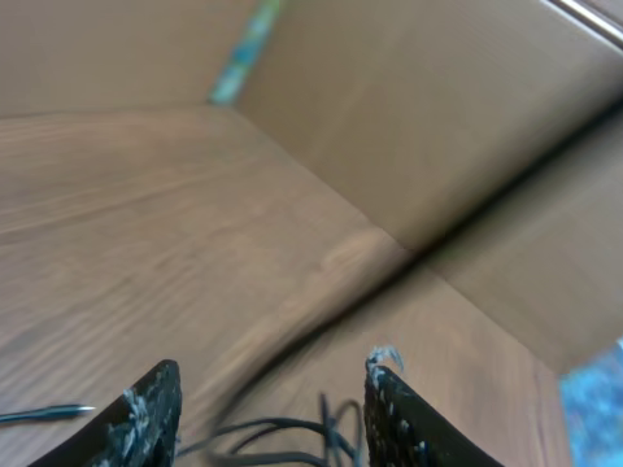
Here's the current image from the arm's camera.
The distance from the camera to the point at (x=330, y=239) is 67.5 cm.
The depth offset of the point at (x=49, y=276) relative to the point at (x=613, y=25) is -25.5 cm.
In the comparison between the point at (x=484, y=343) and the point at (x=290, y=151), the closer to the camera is the point at (x=484, y=343).
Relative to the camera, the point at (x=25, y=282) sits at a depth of 33.1 cm.
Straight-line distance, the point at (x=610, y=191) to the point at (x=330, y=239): 42.7 cm.
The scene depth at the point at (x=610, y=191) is 66.5 cm.
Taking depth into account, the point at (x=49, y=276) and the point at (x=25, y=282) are 2.0 cm apart.
